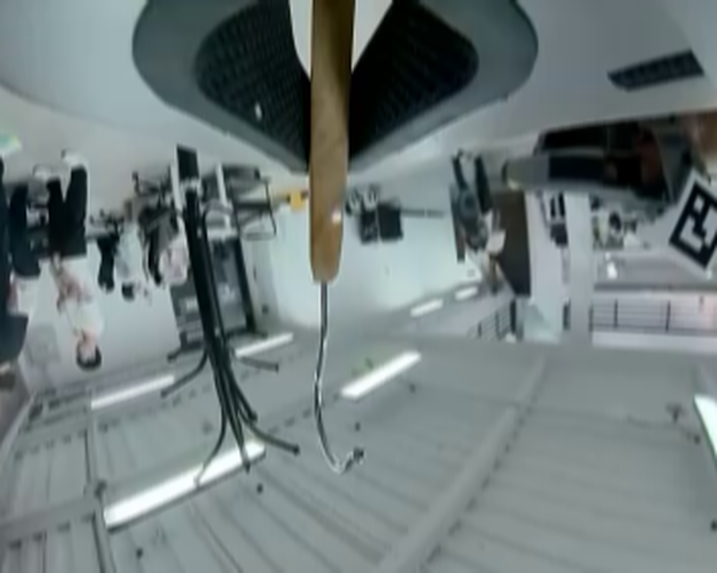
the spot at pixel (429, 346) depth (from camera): 4.7 m
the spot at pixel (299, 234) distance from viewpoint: 5.0 m
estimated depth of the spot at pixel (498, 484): 1.8 m
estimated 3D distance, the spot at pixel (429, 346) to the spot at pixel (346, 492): 3.0 m
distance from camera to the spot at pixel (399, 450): 2.5 m
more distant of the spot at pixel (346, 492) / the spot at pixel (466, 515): The spot at pixel (346, 492)
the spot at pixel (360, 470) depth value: 2.2 m
